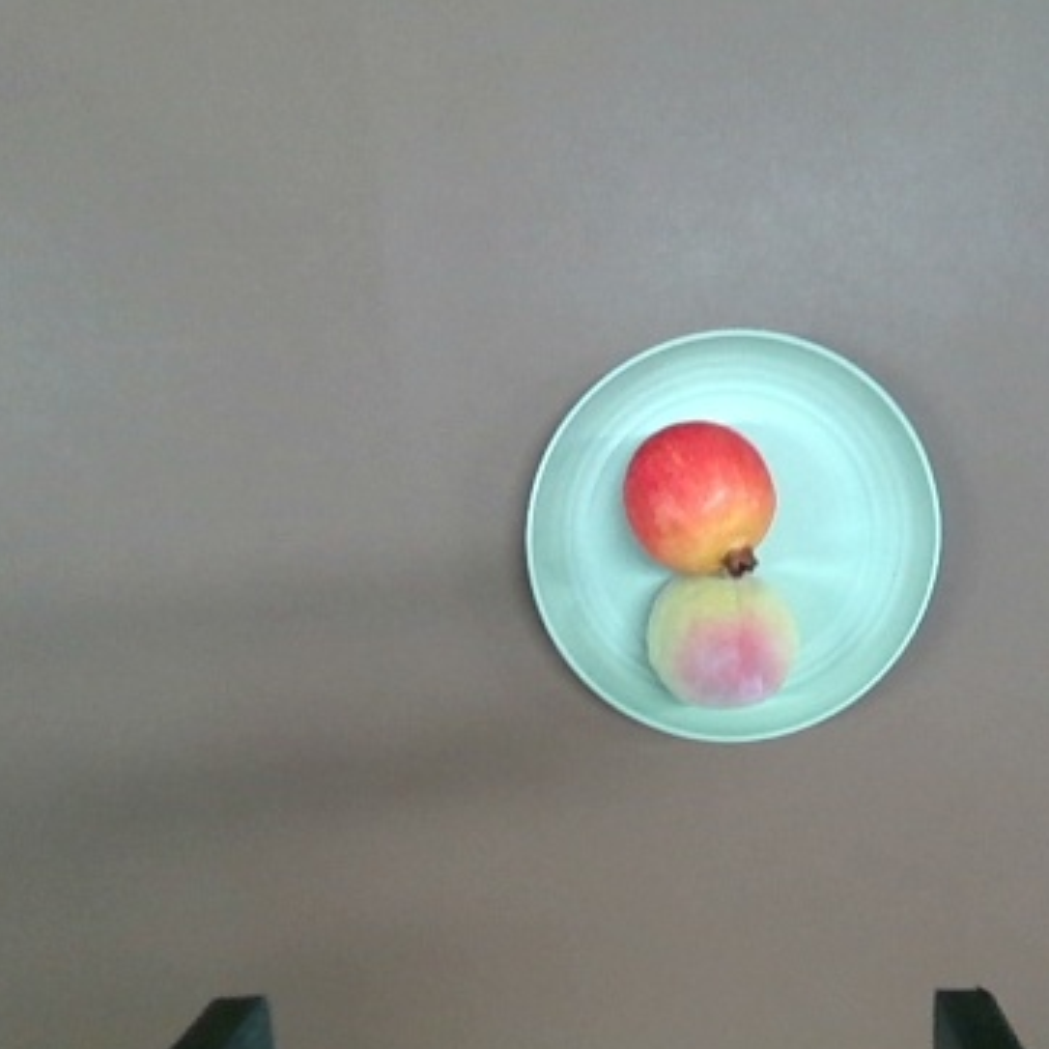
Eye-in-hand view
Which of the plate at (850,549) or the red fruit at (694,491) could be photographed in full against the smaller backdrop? The red fruit
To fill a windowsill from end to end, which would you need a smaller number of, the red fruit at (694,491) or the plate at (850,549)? The plate
